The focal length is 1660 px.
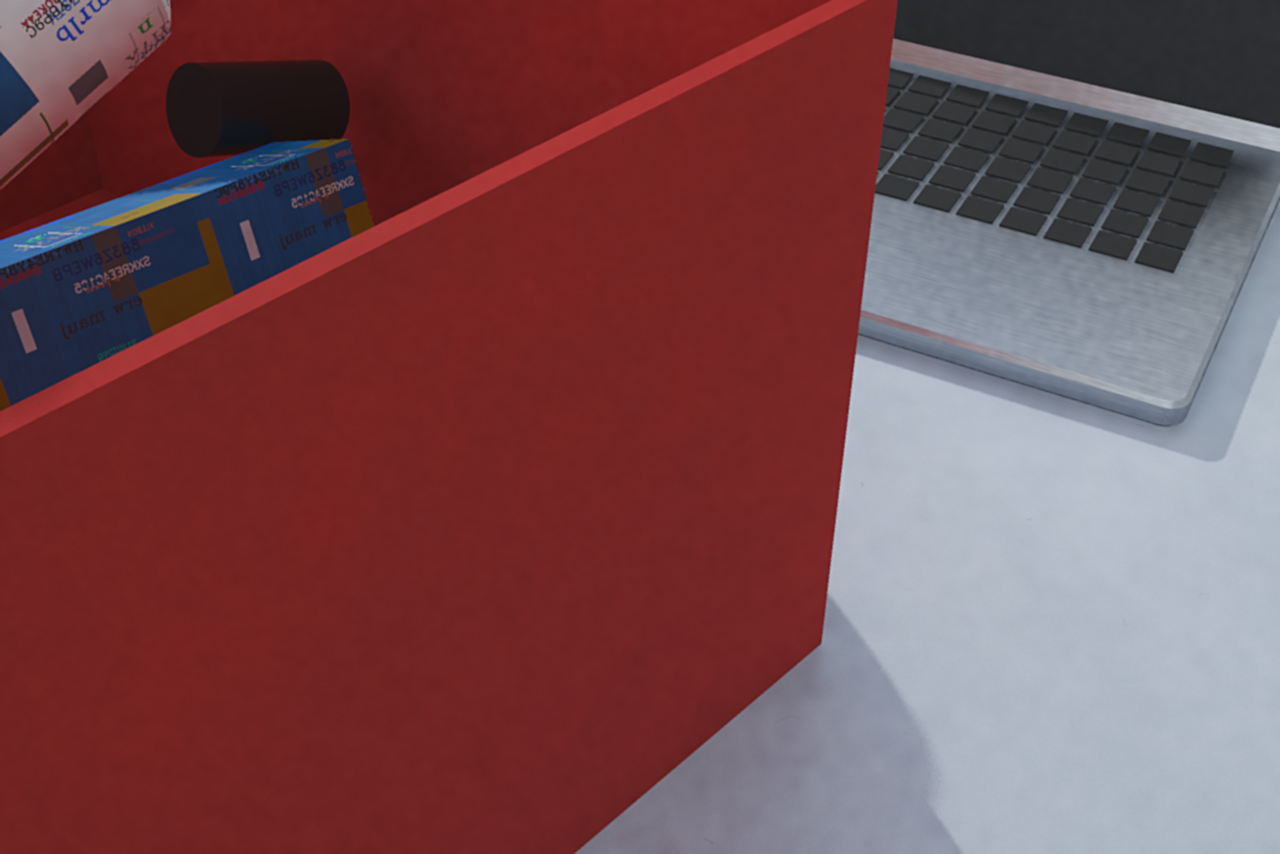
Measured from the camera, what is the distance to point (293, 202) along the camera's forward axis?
1.525ft

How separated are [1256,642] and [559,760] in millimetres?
237

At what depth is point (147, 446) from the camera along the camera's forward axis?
274 millimetres

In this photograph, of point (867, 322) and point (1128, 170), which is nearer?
point (867, 322)

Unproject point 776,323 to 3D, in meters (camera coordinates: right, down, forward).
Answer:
(0.034, -0.026, 0.410)

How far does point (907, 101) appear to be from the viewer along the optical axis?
30.45 inches

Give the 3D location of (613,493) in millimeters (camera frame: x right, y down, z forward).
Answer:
(-6, 16, 389)

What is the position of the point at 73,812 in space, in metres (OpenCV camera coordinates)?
(-0.103, 0.070, 0.300)

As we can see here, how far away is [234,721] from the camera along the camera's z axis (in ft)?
1.059

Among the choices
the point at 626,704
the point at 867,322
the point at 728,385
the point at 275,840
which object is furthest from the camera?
the point at 867,322

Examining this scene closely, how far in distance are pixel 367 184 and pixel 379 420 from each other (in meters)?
0.274

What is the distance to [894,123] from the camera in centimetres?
75.7

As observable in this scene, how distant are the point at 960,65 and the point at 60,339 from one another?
0.506 meters

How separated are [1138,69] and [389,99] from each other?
1.275ft

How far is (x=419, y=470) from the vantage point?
33.1 cm

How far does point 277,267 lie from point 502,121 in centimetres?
8.6

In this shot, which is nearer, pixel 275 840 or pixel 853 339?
pixel 275 840

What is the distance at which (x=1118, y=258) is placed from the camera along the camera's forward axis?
674 mm

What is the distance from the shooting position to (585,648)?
0.412 metres

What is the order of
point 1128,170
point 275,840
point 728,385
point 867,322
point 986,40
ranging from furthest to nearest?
1. point 986,40
2. point 1128,170
3. point 867,322
4. point 728,385
5. point 275,840

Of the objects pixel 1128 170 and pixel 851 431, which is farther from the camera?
pixel 1128 170

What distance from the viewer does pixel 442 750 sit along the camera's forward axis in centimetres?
38.4

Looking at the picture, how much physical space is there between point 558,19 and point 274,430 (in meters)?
0.208
